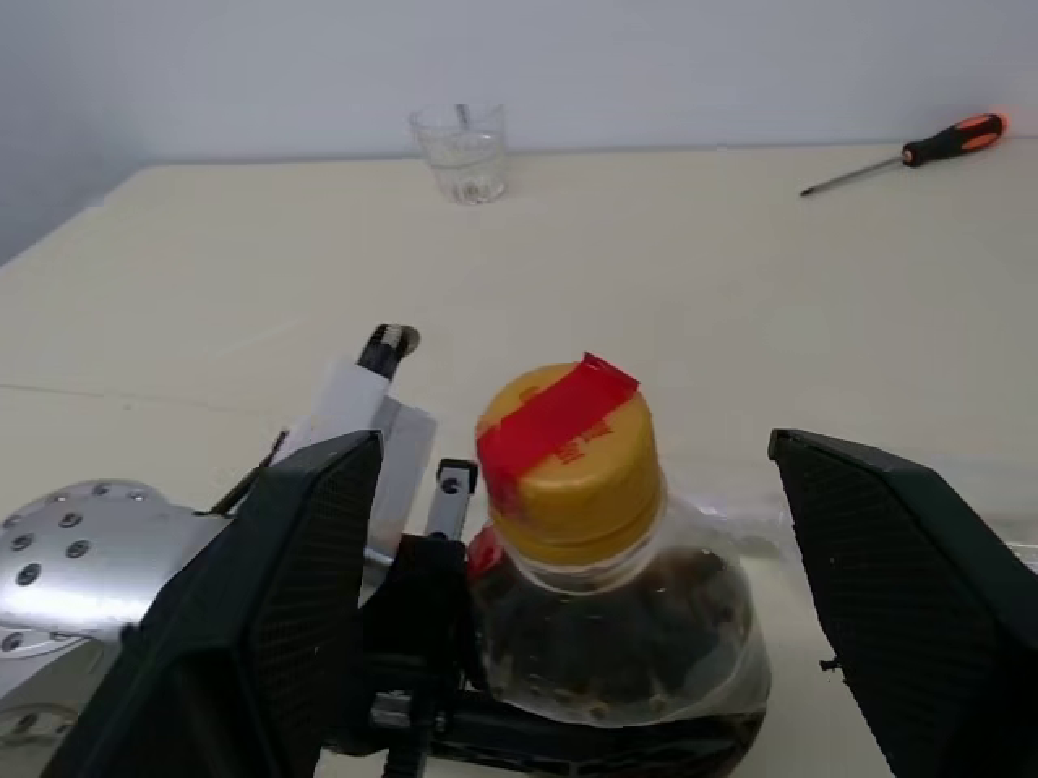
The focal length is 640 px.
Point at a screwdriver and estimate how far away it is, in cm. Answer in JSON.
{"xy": [907, 153], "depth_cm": 52.8}
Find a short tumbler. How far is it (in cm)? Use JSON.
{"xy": [461, 153], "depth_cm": 56.8}
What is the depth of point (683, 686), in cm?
11.8
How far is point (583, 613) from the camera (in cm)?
11.2
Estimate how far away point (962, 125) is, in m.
0.523
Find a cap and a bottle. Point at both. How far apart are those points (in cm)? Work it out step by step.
Cap: pixel (570, 461), depth ≈ 9.1 cm
Bottle: pixel (610, 647), depth ≈ 11.4 cm
Offset in the image plane ≈ 3.7 cm
Depth offset = 11.4 - 9.1 = 2.3 cm
Distance = sqrt(offset in the image plane^2 + depth offset^2) = sqrt(3.7^2 + 2.3^2) = 4.4 cm
